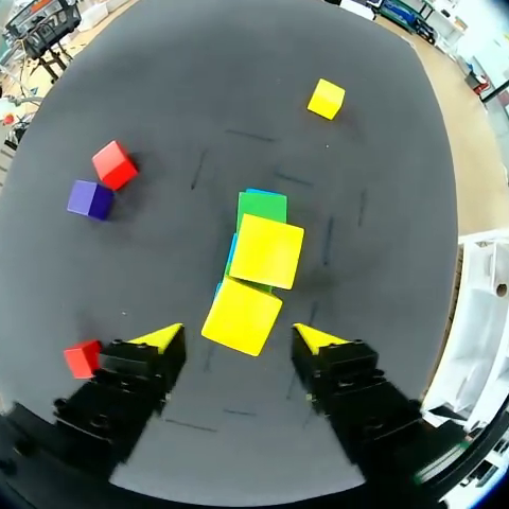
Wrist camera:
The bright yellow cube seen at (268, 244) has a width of 0.029 meters.
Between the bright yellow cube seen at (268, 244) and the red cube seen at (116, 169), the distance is 0.152 meters.
